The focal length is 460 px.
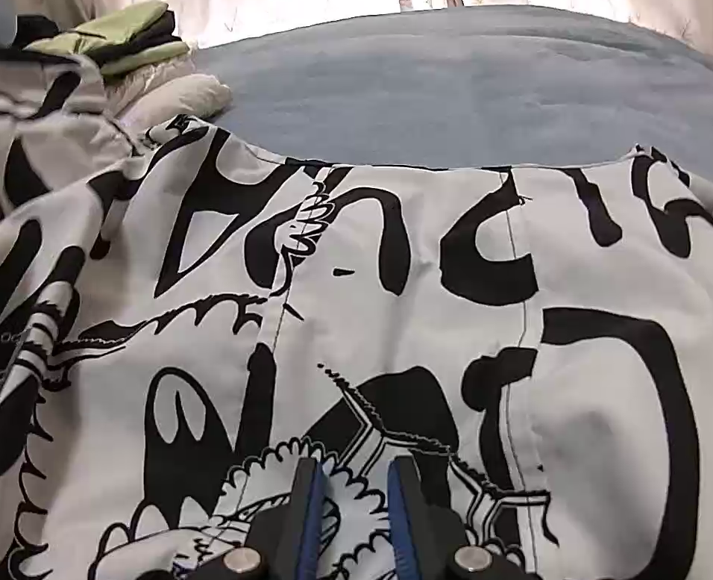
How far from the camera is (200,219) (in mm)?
180

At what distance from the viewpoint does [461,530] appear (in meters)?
0.079

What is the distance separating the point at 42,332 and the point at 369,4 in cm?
117.3

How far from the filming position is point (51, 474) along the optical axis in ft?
0.321

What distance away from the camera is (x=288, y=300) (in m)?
0.144

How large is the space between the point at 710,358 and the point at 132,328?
6.55 inches

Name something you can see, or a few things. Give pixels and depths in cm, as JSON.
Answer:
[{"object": "printed garment", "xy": [426, 303], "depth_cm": 13.7}]

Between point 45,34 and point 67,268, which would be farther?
point 45,34

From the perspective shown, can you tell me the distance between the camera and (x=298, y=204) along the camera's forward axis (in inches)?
7.17

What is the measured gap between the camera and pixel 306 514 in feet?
0.278

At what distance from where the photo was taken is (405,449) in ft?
0.347

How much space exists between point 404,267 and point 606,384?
76 millimetres

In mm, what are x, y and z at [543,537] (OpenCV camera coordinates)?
(39, 50, 79)

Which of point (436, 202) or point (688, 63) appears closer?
point (436, 202)

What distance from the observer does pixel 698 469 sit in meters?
0.067

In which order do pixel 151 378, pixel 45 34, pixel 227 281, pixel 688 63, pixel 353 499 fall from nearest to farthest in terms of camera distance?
pixel 353 499 → pixel 151 378 → pixel 227 281 → pixel 688 63 → pixel 45 34

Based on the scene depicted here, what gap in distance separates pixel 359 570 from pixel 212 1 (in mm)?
1340

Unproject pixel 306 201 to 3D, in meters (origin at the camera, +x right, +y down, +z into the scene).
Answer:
(-0.020, -0.036, 0.184)
